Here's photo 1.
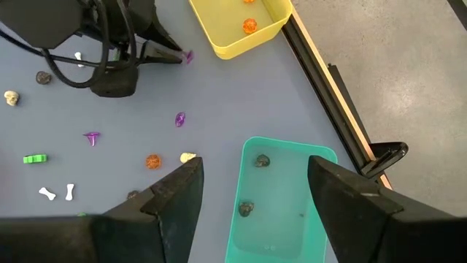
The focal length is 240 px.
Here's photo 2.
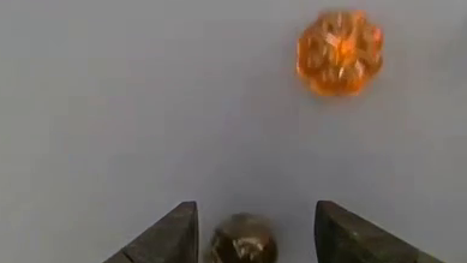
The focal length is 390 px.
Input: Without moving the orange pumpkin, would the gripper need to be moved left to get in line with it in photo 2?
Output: No.
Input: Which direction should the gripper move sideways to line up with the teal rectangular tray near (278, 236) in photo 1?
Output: Right.
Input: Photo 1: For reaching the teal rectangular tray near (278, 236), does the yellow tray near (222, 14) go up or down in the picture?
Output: Down.
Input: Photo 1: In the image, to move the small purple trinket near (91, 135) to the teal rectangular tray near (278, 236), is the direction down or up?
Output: Down.
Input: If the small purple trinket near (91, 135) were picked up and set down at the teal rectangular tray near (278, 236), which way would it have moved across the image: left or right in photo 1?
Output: Right.
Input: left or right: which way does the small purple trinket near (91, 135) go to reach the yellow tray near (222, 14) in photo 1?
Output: Right.
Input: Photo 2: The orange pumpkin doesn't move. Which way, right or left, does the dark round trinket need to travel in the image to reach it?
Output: Right.
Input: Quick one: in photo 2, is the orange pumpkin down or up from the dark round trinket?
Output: Up.
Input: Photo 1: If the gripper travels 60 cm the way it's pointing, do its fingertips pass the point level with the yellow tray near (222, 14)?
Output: Yes.
